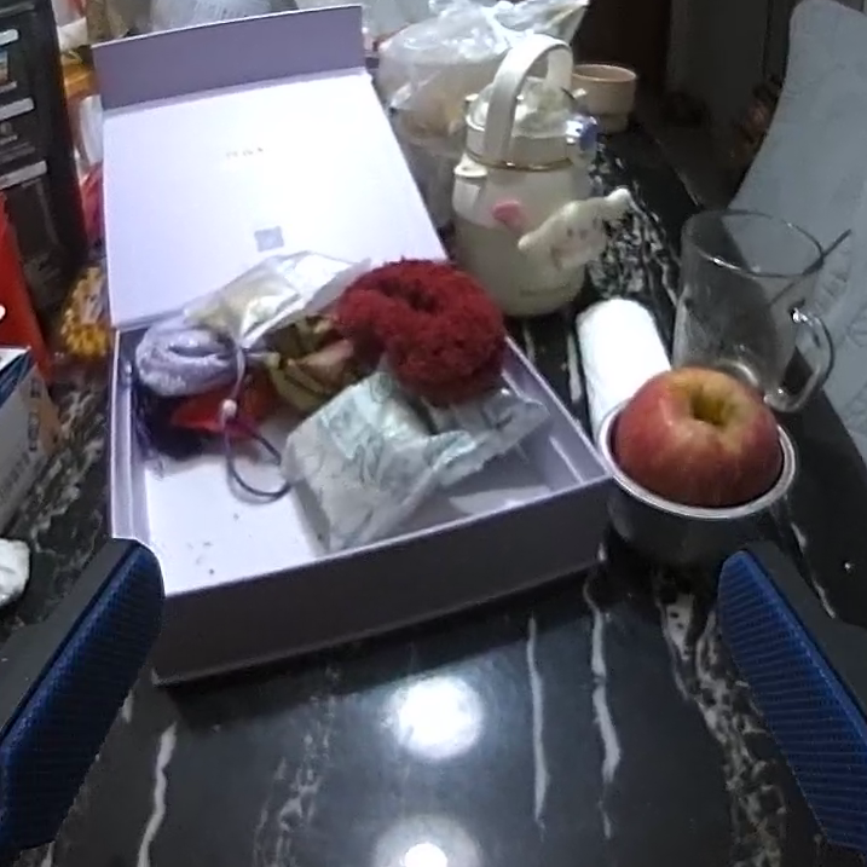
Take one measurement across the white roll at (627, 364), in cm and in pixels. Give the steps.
Actual size ≈ 5.6 cm
Opposite edges: (581, 372), (668, 358)
Size in pixels = √((668 - 581)² + (372 - 358)²) = 88 px
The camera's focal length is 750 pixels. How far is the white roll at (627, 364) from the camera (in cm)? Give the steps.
Depth = focal length × actual size / size in pixels = 750 × 5.6 / 88 = 47.7 cm
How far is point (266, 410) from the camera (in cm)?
43.9
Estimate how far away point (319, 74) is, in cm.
58.7
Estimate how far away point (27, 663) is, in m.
0.078
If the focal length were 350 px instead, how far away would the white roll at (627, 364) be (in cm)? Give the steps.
Depth = focal length × actual size / size in pixels = 350 × 5.6 / 88 = 22.3 cm
